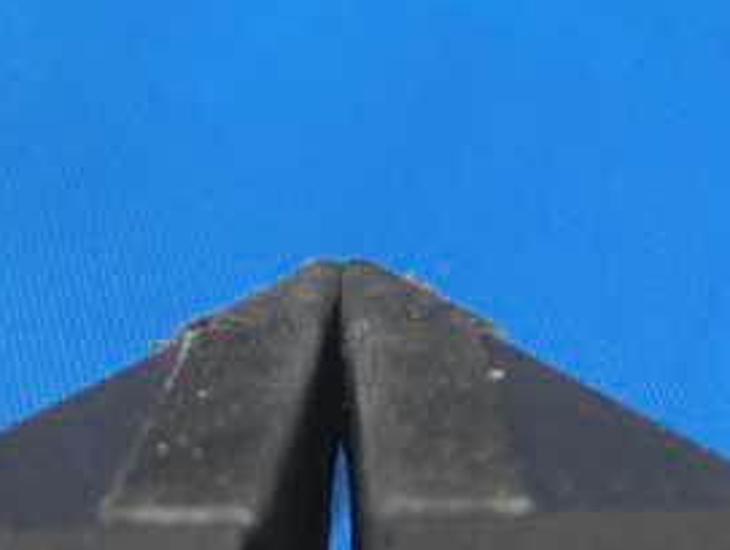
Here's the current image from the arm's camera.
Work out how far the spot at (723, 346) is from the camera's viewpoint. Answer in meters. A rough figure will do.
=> I'd estimate 0.28 m.
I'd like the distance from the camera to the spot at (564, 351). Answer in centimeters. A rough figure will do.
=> 27 cm, roughly.
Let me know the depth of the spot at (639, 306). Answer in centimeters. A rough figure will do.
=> Somewhere near 28 cm.
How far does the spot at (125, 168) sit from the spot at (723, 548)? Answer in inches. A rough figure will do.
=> ~8 in
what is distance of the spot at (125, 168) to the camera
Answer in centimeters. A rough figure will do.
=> It's 28 cm away.
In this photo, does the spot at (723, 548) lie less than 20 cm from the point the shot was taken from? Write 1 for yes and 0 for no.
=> 1
